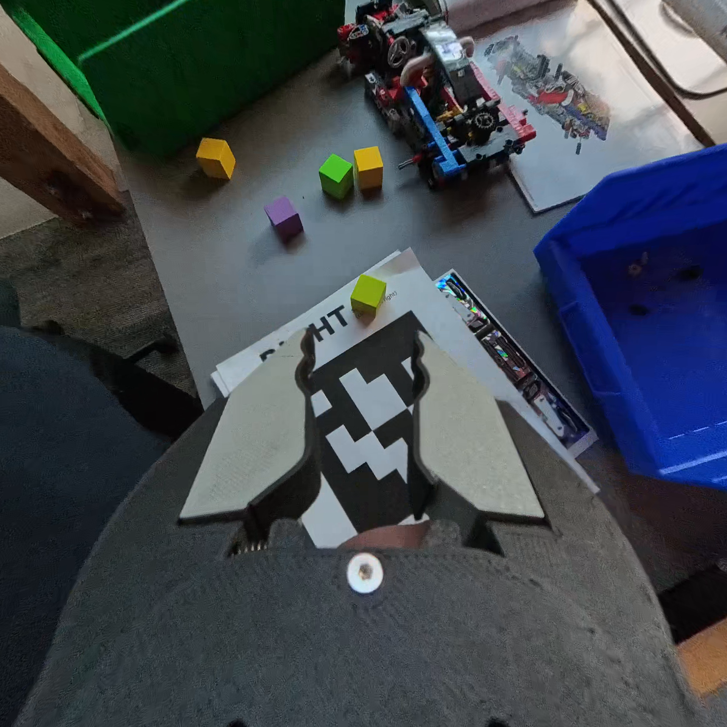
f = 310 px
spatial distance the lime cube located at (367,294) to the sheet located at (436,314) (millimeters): 71
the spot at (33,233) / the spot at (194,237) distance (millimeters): 1324
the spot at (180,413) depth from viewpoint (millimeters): 367
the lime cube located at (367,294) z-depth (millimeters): 269
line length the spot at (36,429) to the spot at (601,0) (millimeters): 719
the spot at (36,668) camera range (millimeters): 146
